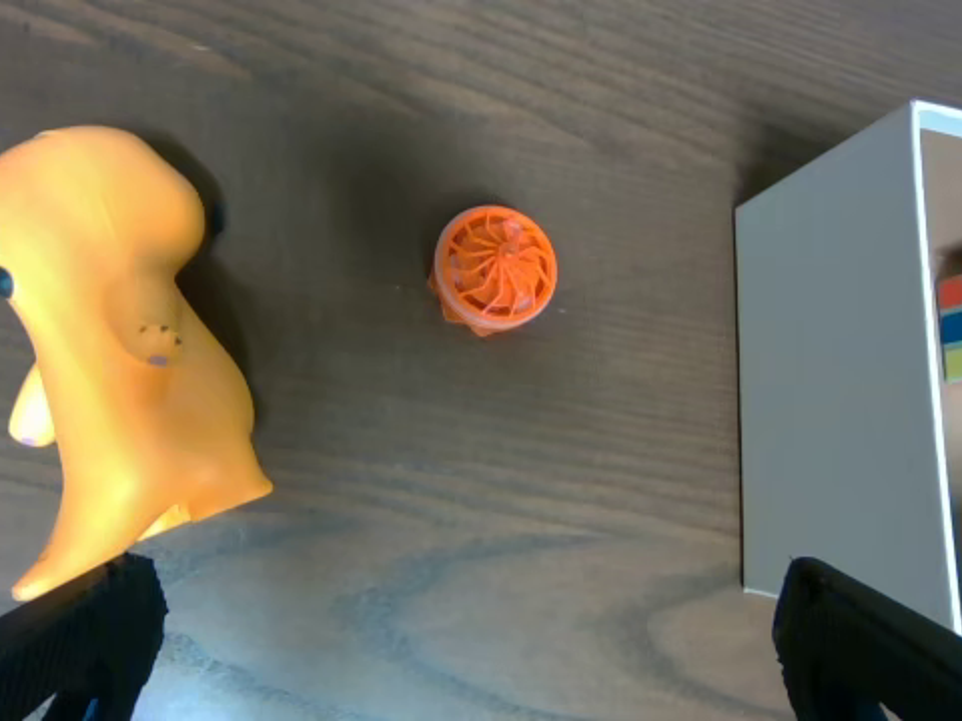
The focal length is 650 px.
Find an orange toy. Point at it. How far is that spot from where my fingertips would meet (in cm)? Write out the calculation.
Where the fingertips would meet: at (453, 592), depth ≈ 9.5 cm
Orange toy: at (83, 229), depth ≈ 19.6 cm
Ahead = object depth - fingertip depth = 19.6 - 9.5 = 10.1 cm
Right of the fingertips ≈ -11.4 cm
Down from the fingertips ≈ -7.4 cm
Straight-line distance = sqrt(ahead^2 + right^2 + down^2) = sqrt(10.1^2 + (-11.4)^2 + (-7.4)^2) = 16.9 cm
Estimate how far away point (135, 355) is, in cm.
18.5
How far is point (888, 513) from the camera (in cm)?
22.4
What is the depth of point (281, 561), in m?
0.25
